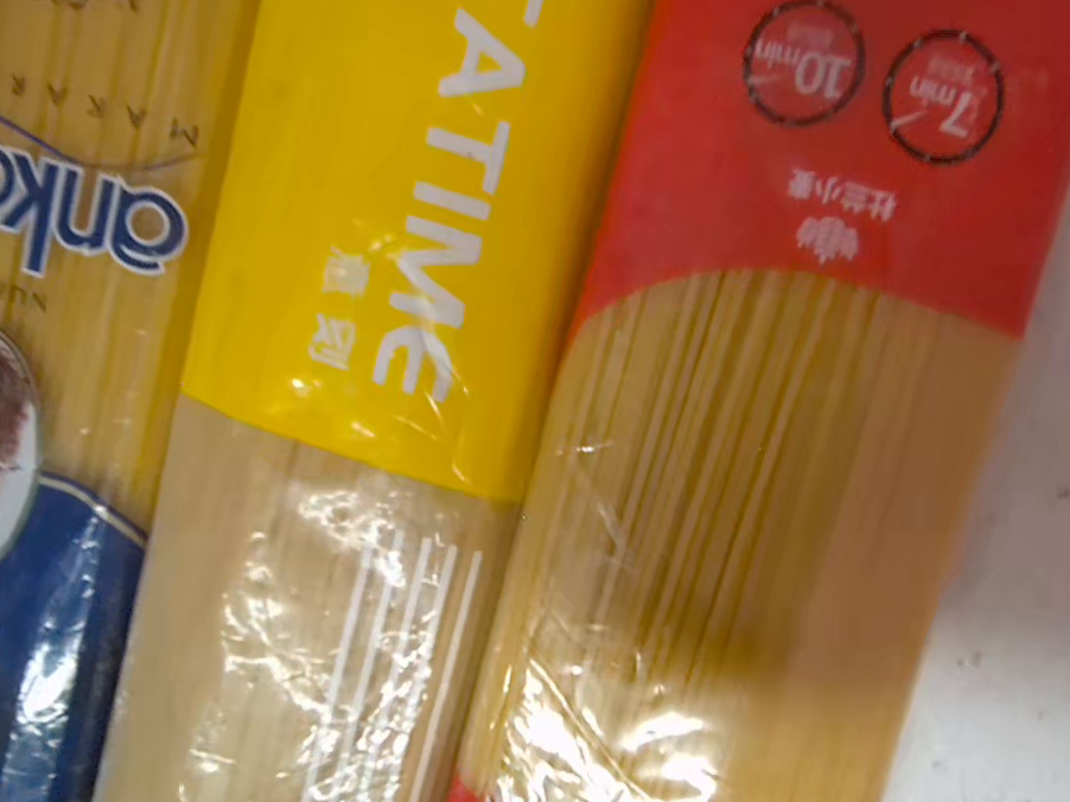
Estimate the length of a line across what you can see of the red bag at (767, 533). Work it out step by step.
Real span ≈ 8.5 cm
Edge pixels: (534, 473), (946, 580)
Span in the image = √((946 - 534)² + (580 - 473)²) = 426 px
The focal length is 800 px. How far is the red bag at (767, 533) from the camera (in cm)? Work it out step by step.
Depth = focal length · real span / span in the image = 800 · 8.5 / 426 = 16.0 cm
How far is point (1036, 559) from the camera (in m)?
0.16
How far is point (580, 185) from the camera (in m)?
0.16
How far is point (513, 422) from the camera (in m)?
0.17
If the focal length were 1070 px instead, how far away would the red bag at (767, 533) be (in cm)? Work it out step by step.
Depth = focal length · real span / span in the image = 1070 · 8.5 / 426 = 21.3 cm
